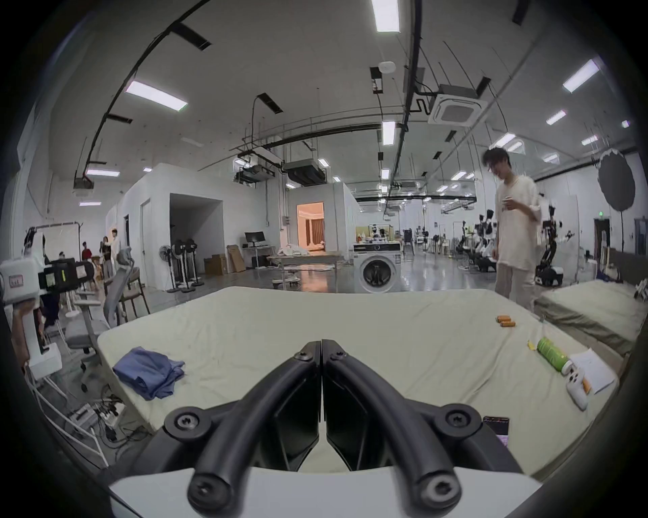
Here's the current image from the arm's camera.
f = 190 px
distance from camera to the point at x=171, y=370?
37.5 cm.
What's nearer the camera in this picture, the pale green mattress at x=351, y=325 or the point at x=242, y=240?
The pale green mattress at x=351, y=325.
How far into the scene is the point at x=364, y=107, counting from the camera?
500.0 cm.
